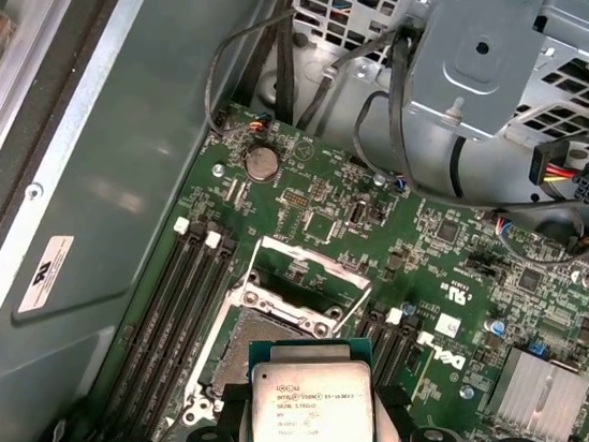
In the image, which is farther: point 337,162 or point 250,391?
point 337,162

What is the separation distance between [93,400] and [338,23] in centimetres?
27.5

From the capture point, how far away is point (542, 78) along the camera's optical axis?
22.1 centimetres

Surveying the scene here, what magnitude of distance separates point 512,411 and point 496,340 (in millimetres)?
41

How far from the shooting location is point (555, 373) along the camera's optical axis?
0.253 metres

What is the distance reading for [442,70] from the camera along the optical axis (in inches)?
7.37

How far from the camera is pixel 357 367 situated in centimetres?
14.8

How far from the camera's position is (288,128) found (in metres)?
0.269

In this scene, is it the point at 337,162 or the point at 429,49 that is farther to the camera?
the point at 337,162

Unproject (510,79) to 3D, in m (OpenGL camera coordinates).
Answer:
(0.094, 0.062, -0.187)

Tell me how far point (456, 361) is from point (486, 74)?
0.552 ft

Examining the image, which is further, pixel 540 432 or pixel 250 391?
pixel 540 432

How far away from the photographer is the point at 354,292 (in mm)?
264

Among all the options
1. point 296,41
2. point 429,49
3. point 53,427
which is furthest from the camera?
point 296,41

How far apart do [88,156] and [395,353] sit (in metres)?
0.202

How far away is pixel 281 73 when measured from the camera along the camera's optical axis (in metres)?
0.278

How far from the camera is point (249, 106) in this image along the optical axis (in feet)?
0.936

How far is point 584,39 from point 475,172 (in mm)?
105

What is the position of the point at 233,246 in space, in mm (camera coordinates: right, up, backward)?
(-37, -15, -254)

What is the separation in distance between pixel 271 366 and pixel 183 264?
0.130 metres

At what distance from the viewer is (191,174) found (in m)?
0.266

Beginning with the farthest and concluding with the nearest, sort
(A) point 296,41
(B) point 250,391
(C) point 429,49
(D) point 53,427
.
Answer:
(A) point 296,41
(D) point 53,427
(C) point 429,49
(B) point 250,391

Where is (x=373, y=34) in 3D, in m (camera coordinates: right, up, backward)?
(0.046, 0.109, -0.248)
